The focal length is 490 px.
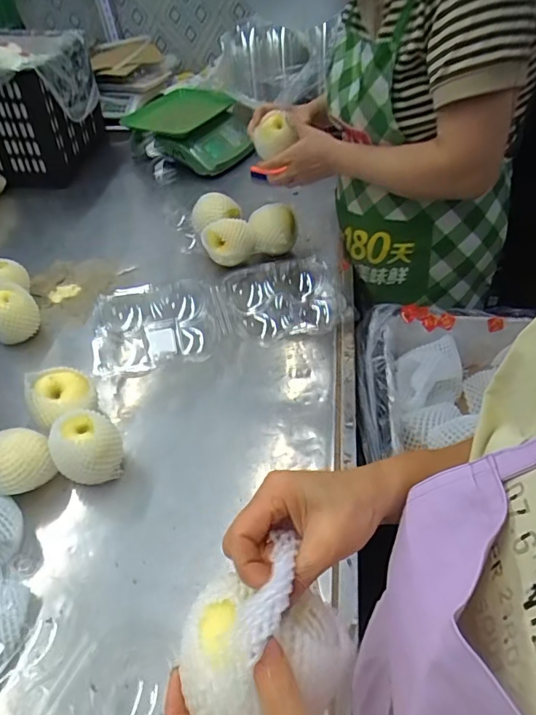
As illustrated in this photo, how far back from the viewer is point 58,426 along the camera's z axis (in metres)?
0.616

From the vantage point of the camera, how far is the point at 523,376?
1.014 ft

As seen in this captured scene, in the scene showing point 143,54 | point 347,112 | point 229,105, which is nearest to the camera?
point 347,112

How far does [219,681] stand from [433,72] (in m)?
0.687

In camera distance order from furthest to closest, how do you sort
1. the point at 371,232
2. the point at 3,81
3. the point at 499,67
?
the point at 3,81
the point at 371,232
the point at 499,67

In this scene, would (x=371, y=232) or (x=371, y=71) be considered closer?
(x=371, y=71)

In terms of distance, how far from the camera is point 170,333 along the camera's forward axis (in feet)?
2.798

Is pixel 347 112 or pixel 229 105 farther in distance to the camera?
pixel 229 105

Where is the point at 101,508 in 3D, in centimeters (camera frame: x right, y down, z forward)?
(-21.4, 19.5, 62.6)

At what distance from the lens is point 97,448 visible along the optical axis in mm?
605

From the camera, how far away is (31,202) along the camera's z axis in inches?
52.33

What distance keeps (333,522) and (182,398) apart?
509 millimetres

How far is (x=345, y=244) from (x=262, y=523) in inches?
28.69

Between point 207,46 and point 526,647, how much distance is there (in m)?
2.219

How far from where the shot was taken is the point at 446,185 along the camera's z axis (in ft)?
2.167

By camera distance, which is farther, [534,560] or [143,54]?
[143,54]

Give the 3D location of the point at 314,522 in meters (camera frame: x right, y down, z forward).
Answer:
(0.029, 0.101, 0.297)

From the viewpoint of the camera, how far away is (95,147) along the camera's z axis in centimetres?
147.4

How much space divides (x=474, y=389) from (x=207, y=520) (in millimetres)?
449

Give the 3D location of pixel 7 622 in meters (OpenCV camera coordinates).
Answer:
(-0.279, 0.284, 0.520)

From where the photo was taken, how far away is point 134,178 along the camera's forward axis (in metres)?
1.320

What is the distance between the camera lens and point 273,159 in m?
0.842

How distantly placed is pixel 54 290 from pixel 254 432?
54.8 cm
